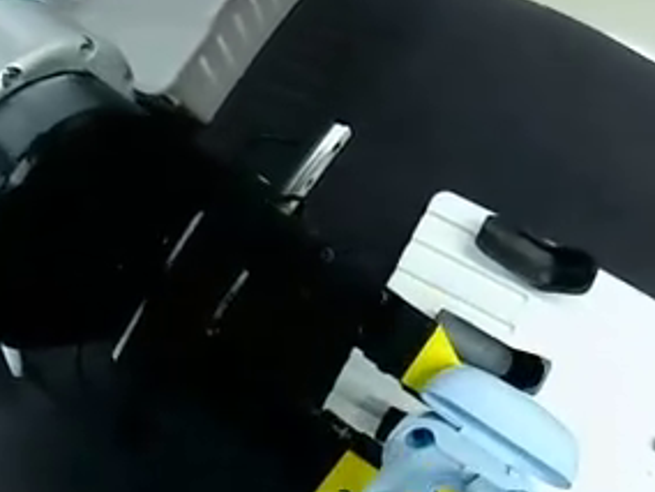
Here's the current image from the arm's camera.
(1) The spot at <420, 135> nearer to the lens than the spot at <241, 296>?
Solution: nope
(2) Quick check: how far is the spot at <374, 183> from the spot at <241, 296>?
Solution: 174 millimeters
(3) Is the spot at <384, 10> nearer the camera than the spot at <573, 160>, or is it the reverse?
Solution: the spot at <573, 160>
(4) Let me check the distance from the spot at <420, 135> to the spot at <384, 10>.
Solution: 118 millimeters
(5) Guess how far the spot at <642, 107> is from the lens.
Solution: 284 millimeters
